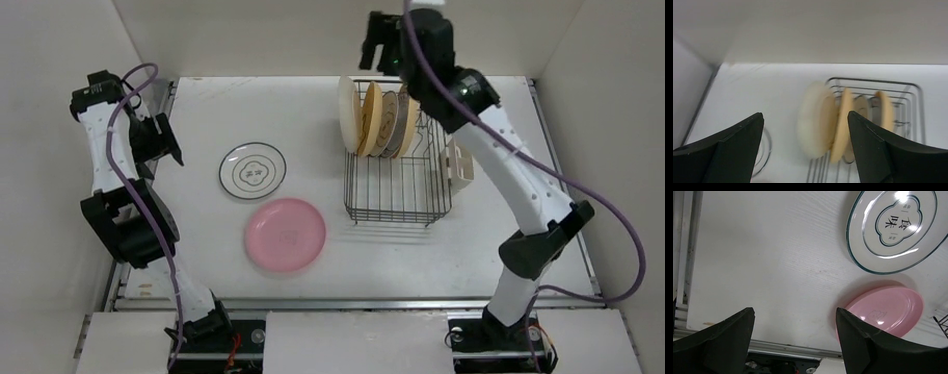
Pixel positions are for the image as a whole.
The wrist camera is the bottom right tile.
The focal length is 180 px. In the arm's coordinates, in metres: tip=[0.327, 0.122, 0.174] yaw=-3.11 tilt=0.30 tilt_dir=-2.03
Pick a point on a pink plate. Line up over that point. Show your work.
Pink plate: at (887, 309)
Spot straight below the gripper: (781, 241)
Gap right in the picture ≈ 0.230 m
Gap up in the picture ≈ -0.174 m
Picture right, in the arm's axes = (cos(yaw), sin(yaw)) = (cos(-3.11), sin(-3.11)) = (-1.000, -0.032)
Picture up, in the arm's axes = (-sin(yaw), cos(yaw)) = (0.032, -1.000)
Move = gap right × picture right + gap up × picture up = 0.230 × (-1.000, -0.032) + (-0.174) × (0.032, -1.000) = (-0.236, 0.167) m
Target = tip + move = (0.327, 0.122) + (-0.236, 0.167) = (0.091, 0.289) m
Distance to move = √((-0.236)² + 0.167²) = 0.289 m
Lined up before moving (within 0.02 m)? 0.289 ≥ 0.02, so no
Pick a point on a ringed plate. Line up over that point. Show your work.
Ringed plate: at (897, 221)
Spot straight below the gripper: (781, 241)
Gap right in the picture ≈ 0.180 m
Gap up in the picture ≈ 0.024 m
Picture right, in the arm's axes = (cos(yaw), sin(yaw)) = (cos(-3.11), sin(-3.11)) = (-1.000, -0.032)
Picture up, in the arm's axes = (-sin(yaw), cos(yaw)) = (0.032, -1.000)
Move = gap right × picture right + gap up × picture up = 0.180 × (-1.000, -0.032) + 0.024 × (0.032, -1.000) = (-0.179, -0.030) m
Target = tip + move = (0.327, 0.122) + (-0.179, -0.030) = (0.148, 0.092) m
Distance to move = √((-0.179)² + (-0.030)²) = 0.181 m
Lined up before moving (within 0.02 m)? 0.181 ≥ 0.02, so no
